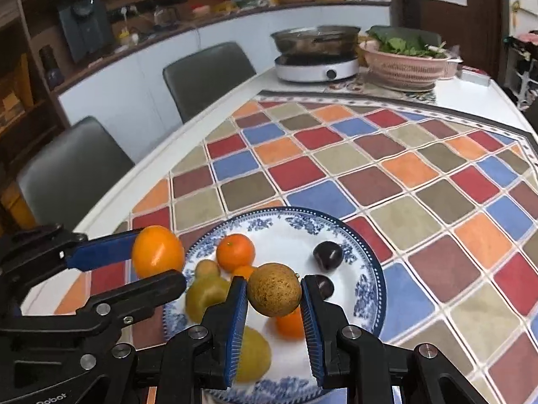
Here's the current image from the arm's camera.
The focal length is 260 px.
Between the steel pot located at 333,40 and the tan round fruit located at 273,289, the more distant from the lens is the steel pot.
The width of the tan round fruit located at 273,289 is 0.024 m.
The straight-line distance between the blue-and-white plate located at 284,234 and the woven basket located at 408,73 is 0.501 m.
